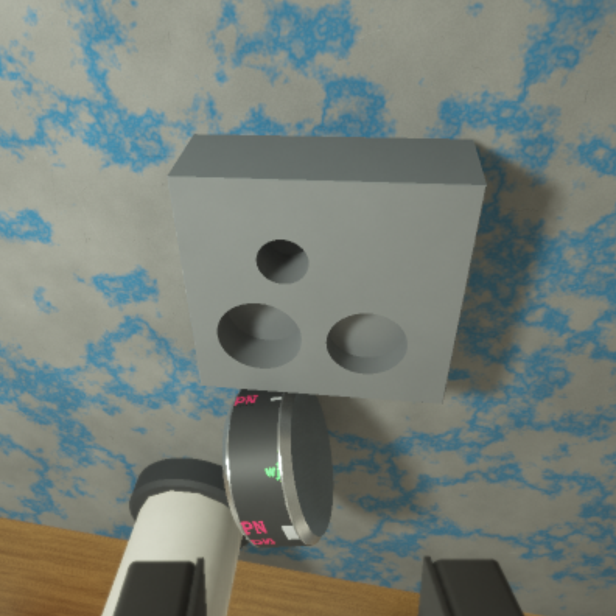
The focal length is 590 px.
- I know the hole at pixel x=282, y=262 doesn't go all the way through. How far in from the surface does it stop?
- about 2.3cm
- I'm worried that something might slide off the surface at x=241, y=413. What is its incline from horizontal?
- about 86 degrees
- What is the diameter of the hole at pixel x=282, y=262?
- about 2.1cm
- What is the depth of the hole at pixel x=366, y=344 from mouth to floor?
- about 1.1cm
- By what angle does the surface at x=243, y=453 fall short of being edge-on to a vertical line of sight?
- about 32 degrees
